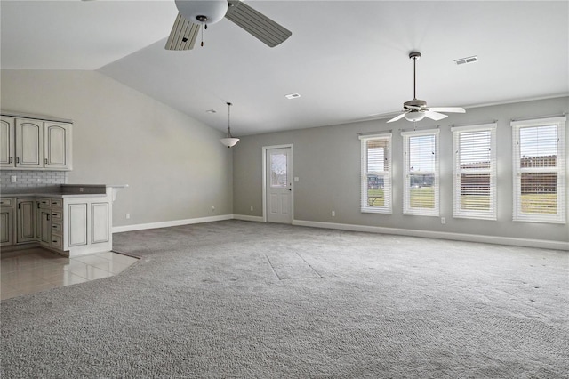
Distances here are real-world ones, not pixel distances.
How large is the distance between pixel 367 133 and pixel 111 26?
5.17m

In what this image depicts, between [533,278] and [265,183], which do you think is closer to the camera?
[533,278]

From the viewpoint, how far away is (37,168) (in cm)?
580

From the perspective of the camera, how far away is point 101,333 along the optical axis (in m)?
2.47

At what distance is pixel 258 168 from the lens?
9.43 m

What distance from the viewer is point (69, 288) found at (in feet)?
11.5

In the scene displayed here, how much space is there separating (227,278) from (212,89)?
4359 millimetres

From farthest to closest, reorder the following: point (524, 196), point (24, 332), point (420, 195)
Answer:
1. point (420, 195)
2. point (524, 196)
3. point (24, 332)

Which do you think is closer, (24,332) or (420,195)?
(24,332)

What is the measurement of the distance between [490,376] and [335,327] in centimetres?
102

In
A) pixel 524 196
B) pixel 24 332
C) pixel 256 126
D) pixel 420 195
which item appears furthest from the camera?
pixel 256 126

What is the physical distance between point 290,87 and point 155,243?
12.5 ft

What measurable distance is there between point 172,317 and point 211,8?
2317 millimetres

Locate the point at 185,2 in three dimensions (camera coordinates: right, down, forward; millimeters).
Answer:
(-507, -957, 1702)

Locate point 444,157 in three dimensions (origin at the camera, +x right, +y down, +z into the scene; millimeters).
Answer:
(3097, -612, 6461)

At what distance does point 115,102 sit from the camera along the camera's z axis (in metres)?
7.26

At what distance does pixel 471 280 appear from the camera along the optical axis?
12.4 feet

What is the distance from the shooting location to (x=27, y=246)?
5559mm

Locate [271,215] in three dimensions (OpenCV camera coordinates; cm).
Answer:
(-36, 73, 926)

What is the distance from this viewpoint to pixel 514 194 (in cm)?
577

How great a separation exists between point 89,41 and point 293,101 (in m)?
3.70

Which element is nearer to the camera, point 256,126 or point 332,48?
point 332,48

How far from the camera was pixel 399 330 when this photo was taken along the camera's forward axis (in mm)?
2512
